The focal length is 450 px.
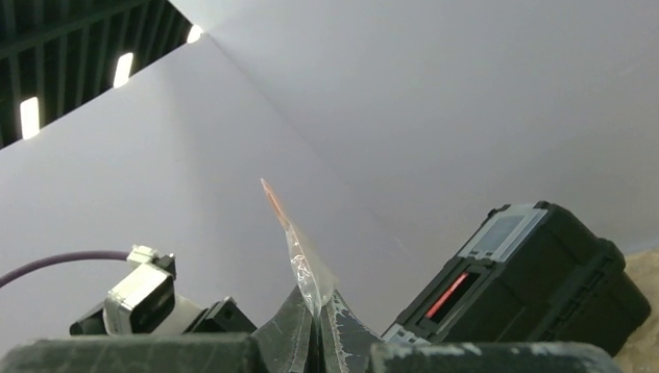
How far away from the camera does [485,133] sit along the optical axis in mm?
833

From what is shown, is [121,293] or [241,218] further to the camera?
[241,218]

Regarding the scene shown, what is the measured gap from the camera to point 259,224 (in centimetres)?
101.8

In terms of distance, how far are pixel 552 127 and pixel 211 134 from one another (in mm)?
708

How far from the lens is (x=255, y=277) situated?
0.97 meters

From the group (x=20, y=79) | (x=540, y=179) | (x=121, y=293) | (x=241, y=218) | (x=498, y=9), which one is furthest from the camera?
(x=20, y=79)

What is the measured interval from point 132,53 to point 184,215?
260.0 centimetres

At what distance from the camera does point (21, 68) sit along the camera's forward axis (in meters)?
2.45

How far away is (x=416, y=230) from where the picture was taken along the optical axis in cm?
110.9

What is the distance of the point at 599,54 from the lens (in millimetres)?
644

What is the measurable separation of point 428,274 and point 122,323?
981 mm

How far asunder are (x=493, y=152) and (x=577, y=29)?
26.4 centimetres

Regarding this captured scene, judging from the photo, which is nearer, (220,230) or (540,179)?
(540,179)

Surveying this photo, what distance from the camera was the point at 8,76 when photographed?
2426 millimetres

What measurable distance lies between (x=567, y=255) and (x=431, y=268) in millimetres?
551

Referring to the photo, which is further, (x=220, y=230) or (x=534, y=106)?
(x=220, y=230)

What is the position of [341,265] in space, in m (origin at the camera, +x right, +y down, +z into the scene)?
(0.028, 0.187, 1.078)

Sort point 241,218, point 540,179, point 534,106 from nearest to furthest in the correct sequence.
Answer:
point 534,106
point 540,179
point 241,218

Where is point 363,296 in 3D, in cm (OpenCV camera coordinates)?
(7.9, 26.0, 107.4)

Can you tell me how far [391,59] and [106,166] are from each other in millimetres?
607

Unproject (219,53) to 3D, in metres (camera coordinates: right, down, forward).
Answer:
(-0.279, -0.336, 1.136)

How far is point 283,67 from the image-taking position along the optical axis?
1.04 m

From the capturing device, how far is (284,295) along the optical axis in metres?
0.99
